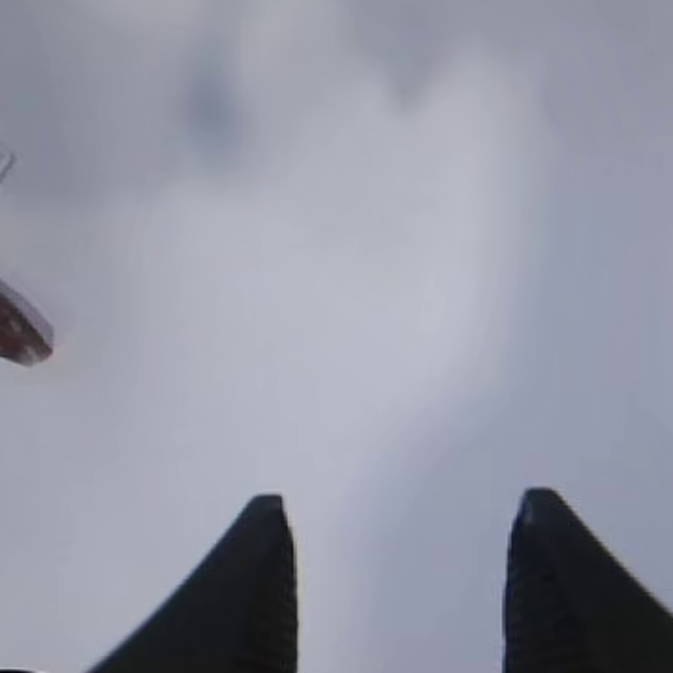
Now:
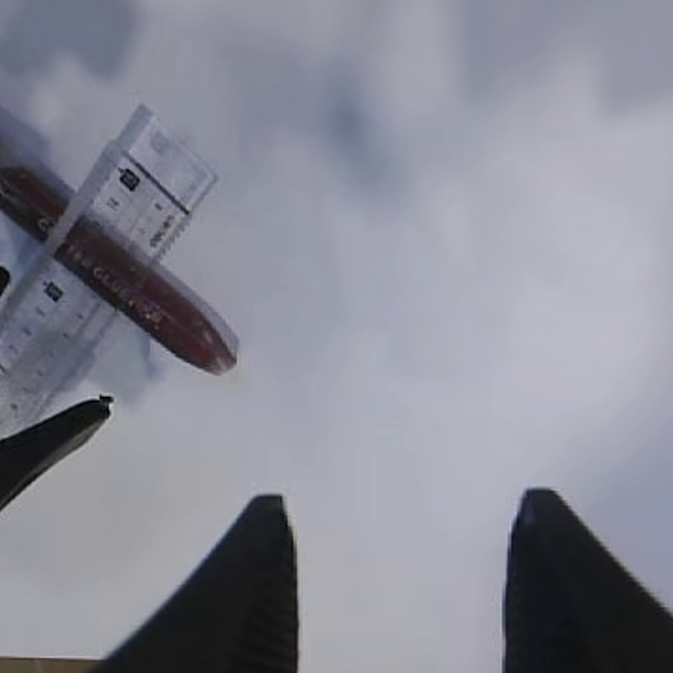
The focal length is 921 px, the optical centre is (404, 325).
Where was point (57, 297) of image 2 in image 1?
out of view
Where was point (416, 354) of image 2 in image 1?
[238, 333]
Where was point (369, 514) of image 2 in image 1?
[202, 499]
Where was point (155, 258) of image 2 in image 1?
out of view
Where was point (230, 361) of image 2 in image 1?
[43, 351]
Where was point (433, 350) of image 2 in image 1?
[254, 328]
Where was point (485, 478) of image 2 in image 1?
[316, 454]
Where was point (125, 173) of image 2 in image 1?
out of view
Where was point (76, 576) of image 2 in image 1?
out of view
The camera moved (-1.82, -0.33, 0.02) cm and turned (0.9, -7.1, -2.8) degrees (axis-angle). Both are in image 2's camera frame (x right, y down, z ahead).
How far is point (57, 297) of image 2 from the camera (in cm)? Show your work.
In image 1: out of view, so can't triangulate
Depth ≈ 28.2 cm
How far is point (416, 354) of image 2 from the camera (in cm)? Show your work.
In image 1: (238, 333)
Lens distortion: small
Corrected for the turn = (238, 333) rotated by (-0.9, 7.1, 2.8) degrees = (353, 342)
Shift in x = 353 − 416 = -63 px
Pixels from centre = 353 − 404 = -51 px
Depth = (focal length × move right − pixels from centre × move ahead) / shift = (921 × (-1.82) − (-51) × 0.02) / (-63) = (-1676.22 − (-1.02)) / (-63) = -1675.2 / (-63) = 26.6 cm
